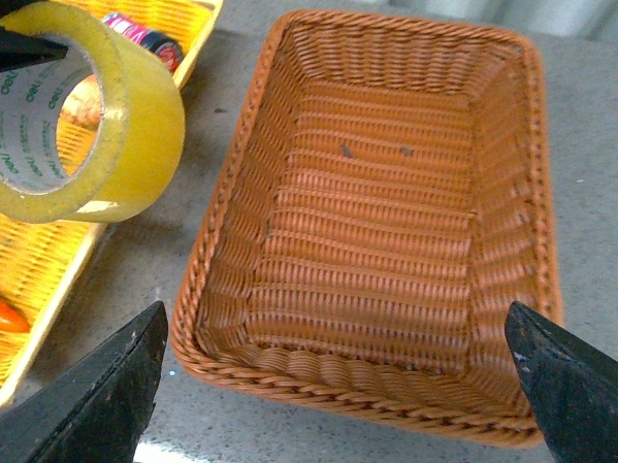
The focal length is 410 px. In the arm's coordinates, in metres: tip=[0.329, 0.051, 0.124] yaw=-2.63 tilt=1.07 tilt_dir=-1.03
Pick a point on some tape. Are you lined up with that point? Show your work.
Tape: at (119, 123)
Where the gripper would land if lowered vertically: (317, 401)
Error right in the image: about -0.091 m
Error up in the image: about 0.102 m
Image right, in the arm's axes = (cos(yaw), sin(yaw)) = (cos(-2.63), sin(-2.63)) = (-0.872, -0.490)
Image up, in the arm's axes = (-sin(yaw), cos(yaw)) = (0.490, -0.872)
Move = error right * image right + error up * image up = -0.091 * (-0.872, -0.490) + 0.102 * (0.490, -0.872) = (0.129, -0.044) m
Target = tip + move = (0.329, 0.051) + (0.129, -0.044) = (0.458, 0.007) m
Length of the move = sqrt(0.129^2 + (-0.044)^2) = 0.136 m
Lined up (within 0.02 m)? 0.136 >= 0.02, so no
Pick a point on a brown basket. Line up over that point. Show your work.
Brown basket: at (377, 205)
Where the gripper would land if lowered vertically: (317, 401)
Error right in the image: about 0.053 m
Error up in the image: about 0.163 m
Image right, in the arm's axes = (cos(yaw), sin(yaw)) = (cos(-2.63), sin(-2.63)) = (-0.872, -0.490)
Image up, in the arm's axes = (-sin(yaw), cos(yaw)) = (0.490, -0.872)
Move = error right * image right + error up * image up = 0.053 * (-0.872, -0.490) + 0.163 * (0.490, -0.872) = (0.034, -0.168) m
Target = tip + move = (0.329, 0.051) + (0.034, -0.168) = (0.363, -0.117) m
Length of the move = sqrt(0.034^2 + (-0.168)^2) = 0.171 m
Already lined up (within 0.02 m)? 0.171 >= 0.02, so no
